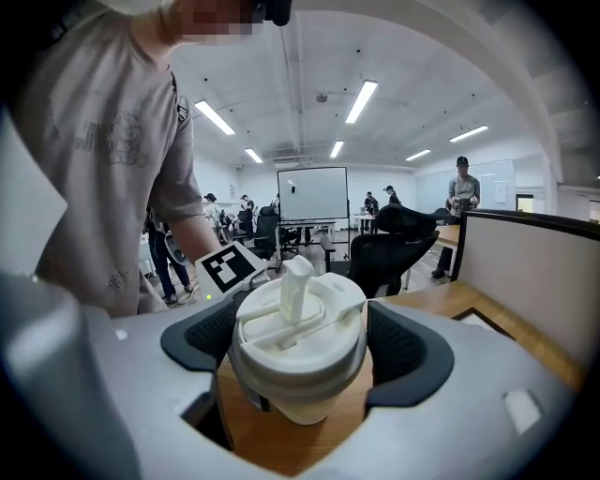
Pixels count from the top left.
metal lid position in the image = not in the image
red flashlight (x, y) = not found
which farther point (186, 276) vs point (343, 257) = point (343, 257)
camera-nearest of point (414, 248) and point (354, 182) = point (414, 248)
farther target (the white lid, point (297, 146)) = point (297, 146)
